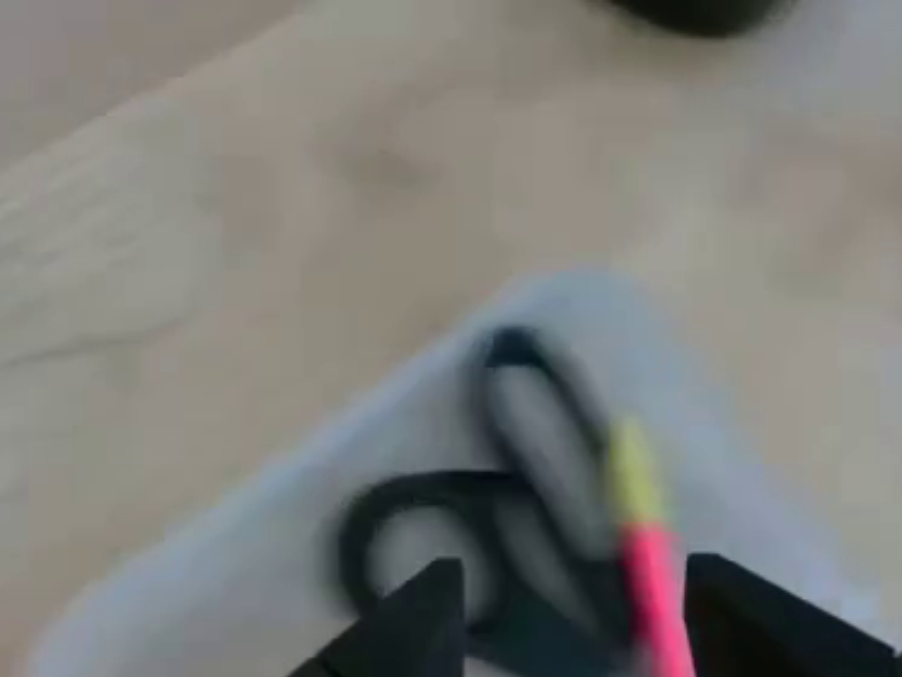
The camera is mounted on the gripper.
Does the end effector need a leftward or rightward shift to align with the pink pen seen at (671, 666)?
right

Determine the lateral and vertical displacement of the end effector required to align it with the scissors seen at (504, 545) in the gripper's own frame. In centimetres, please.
left by 0.9 centimetres and down by 2.4 centimetres

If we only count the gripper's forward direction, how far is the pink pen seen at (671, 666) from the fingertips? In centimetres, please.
5.5 centimetres

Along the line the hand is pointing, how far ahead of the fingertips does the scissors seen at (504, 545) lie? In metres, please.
0.056 metres

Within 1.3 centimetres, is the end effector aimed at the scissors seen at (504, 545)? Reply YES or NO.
NO

